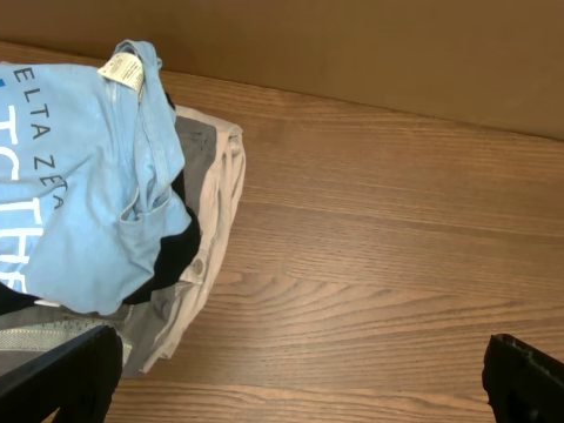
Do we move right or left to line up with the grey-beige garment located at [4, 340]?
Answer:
left
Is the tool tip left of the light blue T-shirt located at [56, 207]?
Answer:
no
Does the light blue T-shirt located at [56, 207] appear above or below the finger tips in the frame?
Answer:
above
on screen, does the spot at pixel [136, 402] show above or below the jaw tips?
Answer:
below
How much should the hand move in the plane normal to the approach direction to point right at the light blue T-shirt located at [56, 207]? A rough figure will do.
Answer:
20 cm left, then 6 cm down
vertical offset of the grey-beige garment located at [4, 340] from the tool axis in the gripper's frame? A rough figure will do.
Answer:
19 cm down
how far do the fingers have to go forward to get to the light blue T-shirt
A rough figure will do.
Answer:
20 cm
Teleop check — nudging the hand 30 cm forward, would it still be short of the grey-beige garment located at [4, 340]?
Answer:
no
